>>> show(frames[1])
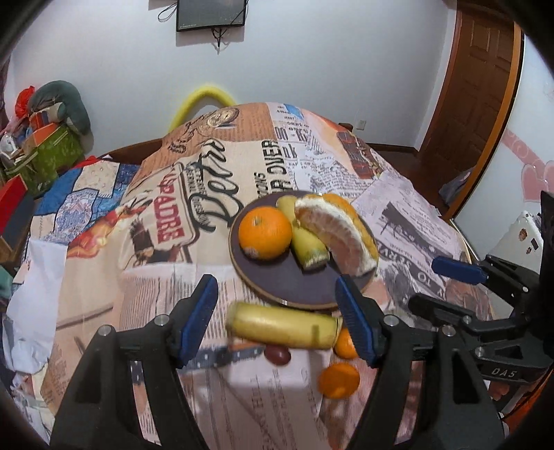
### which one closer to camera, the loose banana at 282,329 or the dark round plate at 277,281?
loose banana

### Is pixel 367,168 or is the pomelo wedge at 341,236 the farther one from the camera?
pixel 367,168

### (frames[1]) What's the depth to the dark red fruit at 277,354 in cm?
17

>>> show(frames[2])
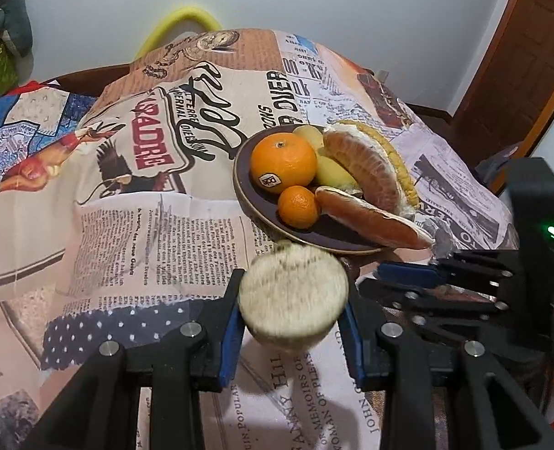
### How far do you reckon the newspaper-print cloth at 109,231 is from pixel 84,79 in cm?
76

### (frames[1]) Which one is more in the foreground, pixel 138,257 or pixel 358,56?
pixel 138,257

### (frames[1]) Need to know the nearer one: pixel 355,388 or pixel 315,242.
pixel 355,388

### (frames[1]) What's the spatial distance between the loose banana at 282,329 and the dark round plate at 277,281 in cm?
7

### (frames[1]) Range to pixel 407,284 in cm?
24

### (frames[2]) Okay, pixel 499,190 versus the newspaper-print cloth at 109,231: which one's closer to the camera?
newspaper-print cloth at 109,231

